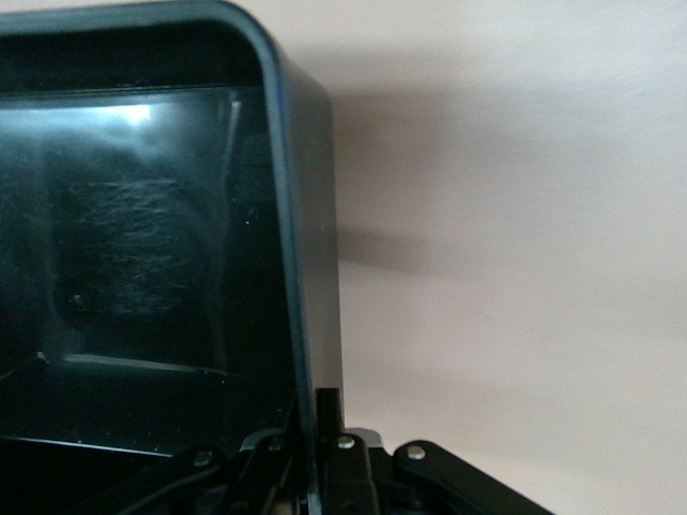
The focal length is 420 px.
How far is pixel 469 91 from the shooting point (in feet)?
0.699

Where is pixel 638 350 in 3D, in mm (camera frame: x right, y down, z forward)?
(173, 54, 244)

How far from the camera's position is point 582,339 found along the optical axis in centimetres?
25.1

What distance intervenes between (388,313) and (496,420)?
0.361 ft

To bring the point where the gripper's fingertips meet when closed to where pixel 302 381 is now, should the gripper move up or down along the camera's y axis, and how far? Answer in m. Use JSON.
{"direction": "up", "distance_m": 0.025}

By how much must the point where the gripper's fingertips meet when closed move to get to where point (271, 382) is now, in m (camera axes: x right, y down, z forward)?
(-0.036, 0.018, 0.097)

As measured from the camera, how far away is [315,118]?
0.132m

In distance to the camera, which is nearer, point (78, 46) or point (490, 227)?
point (78, 46)

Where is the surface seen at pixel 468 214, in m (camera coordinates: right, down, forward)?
(0.070, -0.026, 0.239)

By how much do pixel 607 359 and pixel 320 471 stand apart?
0.209 meters

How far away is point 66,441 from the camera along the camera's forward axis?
0.251 metres

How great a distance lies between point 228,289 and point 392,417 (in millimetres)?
163

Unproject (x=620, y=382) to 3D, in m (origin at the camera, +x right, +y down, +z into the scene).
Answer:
(0.170, 0.077, 0.255)

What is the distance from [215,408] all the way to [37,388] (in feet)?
0.402

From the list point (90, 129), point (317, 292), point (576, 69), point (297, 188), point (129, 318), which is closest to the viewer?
point (297, 188)

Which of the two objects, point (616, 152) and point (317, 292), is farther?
point (616, 152)

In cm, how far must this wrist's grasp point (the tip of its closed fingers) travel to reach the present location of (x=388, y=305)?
12.3

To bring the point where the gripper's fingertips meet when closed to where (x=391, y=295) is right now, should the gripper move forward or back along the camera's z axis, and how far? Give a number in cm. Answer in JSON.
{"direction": "forward", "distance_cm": 11.0}

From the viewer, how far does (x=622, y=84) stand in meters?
0.195

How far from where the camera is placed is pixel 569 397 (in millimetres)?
269

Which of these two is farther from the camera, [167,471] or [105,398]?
[105,398]

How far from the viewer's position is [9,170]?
0.233 meters

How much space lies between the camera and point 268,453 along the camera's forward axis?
0.370 ft

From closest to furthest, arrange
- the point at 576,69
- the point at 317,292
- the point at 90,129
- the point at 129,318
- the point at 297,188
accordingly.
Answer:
1. the point at 297,188
2. the point at 317,292
3. the point at 576,69
4. the point at 90,129
5. the point at 129,318

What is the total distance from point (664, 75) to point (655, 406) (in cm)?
19.3

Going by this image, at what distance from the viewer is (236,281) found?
9.64 inches

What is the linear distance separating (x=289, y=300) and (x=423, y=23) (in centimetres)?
17.0
